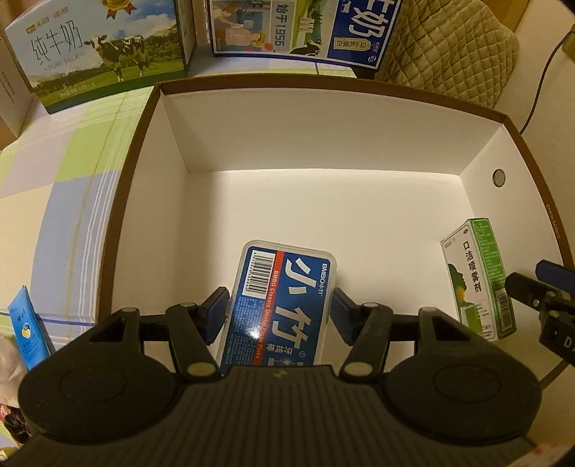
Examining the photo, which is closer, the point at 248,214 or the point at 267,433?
the point at 267,433

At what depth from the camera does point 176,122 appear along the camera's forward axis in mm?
199

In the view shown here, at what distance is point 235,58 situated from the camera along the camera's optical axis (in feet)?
1.207

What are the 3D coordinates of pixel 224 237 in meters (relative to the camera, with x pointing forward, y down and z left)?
(0.241, 0.008, 0.051)

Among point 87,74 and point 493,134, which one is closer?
point 493,134

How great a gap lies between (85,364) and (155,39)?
0.375 meters

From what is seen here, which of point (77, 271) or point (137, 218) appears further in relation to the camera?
point (77, 271)

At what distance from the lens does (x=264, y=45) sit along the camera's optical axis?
1.145ft

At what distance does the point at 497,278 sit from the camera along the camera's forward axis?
0.585 ft

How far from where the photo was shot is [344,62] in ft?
1.208

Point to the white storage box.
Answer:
(323,81)

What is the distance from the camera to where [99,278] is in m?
0.104

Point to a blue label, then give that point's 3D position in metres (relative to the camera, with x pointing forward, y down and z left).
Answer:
(280,301), at (0.136, 0.038, 0.000)

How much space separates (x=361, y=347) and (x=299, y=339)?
63 millimetres

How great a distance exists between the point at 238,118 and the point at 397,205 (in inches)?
7.22

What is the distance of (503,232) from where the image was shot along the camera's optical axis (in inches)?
8.70

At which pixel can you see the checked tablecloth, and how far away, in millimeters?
[72, 162], 268 millimeters

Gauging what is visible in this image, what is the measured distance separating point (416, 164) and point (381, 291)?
0.151m

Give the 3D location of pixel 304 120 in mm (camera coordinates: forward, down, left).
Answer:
(213, -91, -20)

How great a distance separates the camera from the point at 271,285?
0.140 meters

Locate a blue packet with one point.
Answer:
[25,333]
